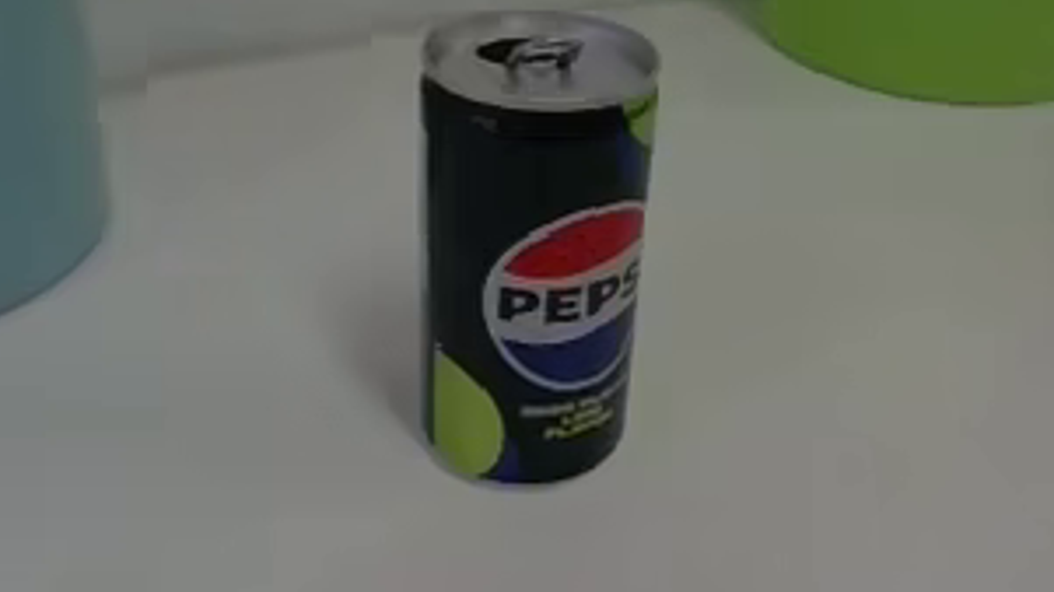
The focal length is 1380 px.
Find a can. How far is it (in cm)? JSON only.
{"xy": [537, 162], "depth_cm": 28.5}
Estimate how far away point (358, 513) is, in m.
0.327
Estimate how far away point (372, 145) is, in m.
0.498
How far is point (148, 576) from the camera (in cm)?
30.8
